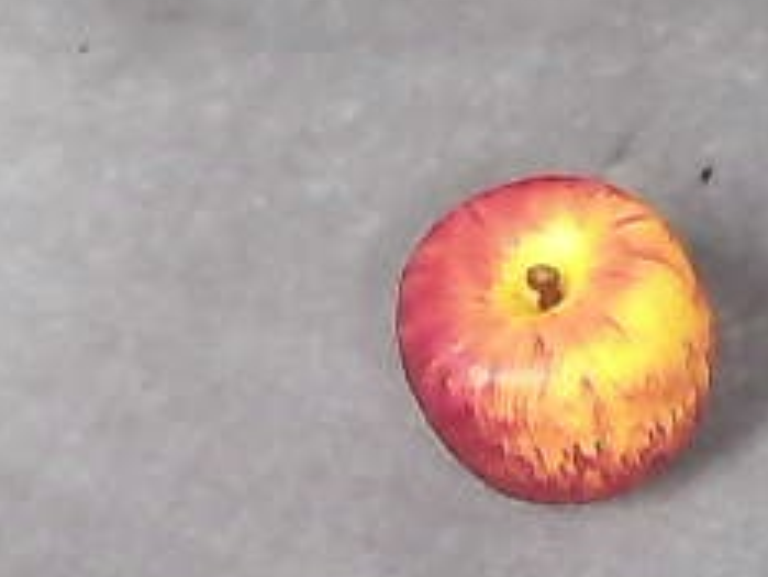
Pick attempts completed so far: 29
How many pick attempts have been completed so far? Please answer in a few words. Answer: 29 pick attempts
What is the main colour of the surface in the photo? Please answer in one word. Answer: Grey
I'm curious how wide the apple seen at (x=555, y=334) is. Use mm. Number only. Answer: 67
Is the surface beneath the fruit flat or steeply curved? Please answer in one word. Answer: Flat
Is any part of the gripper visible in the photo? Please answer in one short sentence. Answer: No part of the gripper is visible in the photo.
